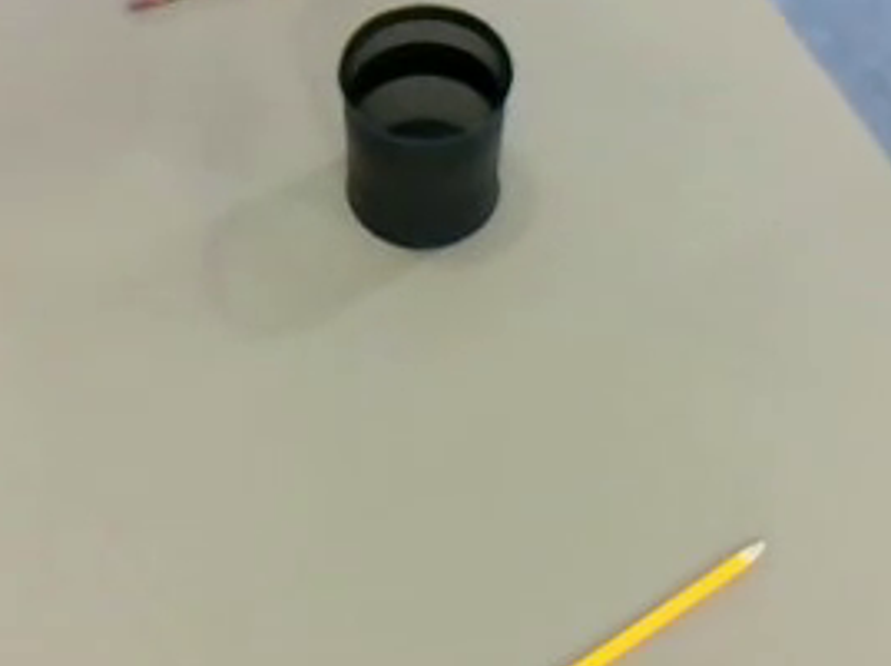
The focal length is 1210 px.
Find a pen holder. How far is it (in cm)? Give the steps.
Pixel: (425, 71)
Edges: (425, 8), (425, 246)
Size in the image = 246 - 8 = 238 px
Actual size ≈ 12.1 cm
Depth = focal length × actual size / size in the image = 1210 × 12.1 / 238 = 61.5 cm
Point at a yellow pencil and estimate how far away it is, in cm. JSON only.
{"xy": [740, 561], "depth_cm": 55.6}
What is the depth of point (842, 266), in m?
0.621
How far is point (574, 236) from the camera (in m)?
0.627
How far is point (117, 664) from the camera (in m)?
0.542
